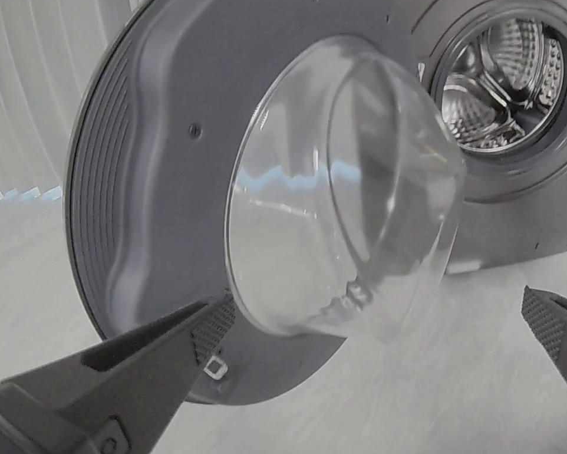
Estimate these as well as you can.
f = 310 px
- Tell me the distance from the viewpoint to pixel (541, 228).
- ~22.4 inches
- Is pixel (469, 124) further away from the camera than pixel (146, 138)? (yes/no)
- Yes
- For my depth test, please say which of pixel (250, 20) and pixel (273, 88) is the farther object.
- Pixel (273, 88)
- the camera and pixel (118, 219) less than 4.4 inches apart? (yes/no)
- No
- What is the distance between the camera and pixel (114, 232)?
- ~6.6 inches
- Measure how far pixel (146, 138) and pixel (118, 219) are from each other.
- ~1.8 inches
